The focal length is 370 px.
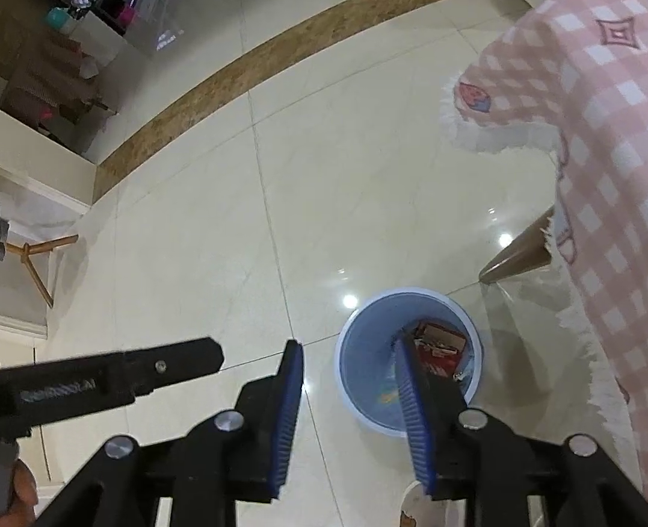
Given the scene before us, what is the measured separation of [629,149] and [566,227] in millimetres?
73

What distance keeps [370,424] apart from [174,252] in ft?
3.122

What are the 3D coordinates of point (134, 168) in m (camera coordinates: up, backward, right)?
(0.430, -1.531, -0.889)

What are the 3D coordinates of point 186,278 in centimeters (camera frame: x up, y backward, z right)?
(-5.1, -117.1, -45.6)

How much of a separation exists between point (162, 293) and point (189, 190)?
1.248 feet

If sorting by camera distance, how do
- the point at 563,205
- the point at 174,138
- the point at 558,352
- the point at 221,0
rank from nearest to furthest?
the point at 563,205, the point at 558,352, the point at 174,138, the point at 221,0

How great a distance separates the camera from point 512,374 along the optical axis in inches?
27.39

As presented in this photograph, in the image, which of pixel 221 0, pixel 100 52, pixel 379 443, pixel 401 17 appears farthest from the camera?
pixel 100 52

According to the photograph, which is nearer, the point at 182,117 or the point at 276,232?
the point at 276,232

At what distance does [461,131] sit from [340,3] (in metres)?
1.335

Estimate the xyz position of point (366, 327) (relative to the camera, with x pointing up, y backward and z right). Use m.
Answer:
(-0.115, -0.660, 0.075)

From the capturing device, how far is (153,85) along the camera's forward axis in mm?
1714

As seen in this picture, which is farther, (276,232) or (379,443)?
(276,232)

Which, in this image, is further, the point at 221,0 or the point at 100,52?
the point at 100,52

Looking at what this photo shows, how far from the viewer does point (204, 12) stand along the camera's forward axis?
1.755 metres

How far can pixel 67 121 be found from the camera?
83.02 inches

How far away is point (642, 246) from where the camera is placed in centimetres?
10.4

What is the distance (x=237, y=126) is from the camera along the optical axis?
127.0 cm

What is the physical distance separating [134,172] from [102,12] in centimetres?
202.0

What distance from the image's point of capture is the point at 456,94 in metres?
0.281

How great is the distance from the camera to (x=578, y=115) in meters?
0.124

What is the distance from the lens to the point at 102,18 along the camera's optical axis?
7.000 feet

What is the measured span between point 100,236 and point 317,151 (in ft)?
3.755
